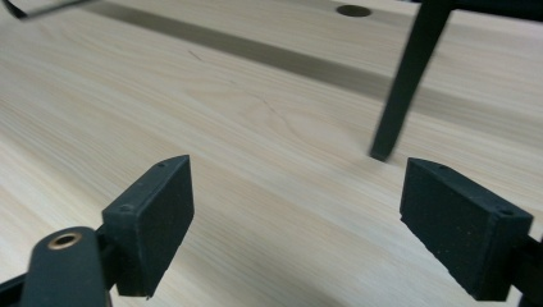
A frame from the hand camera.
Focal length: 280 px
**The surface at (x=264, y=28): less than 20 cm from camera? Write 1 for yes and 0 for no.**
0

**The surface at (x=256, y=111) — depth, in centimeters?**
Approx. 22.8 cm

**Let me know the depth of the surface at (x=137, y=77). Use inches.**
Approx. 10.5 in

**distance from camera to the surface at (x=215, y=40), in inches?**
Approx. 13.1 in

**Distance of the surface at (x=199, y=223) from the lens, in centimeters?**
Approx. 15.2 cm

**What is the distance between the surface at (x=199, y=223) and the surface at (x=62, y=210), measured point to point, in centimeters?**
Approx. 7.9 cm

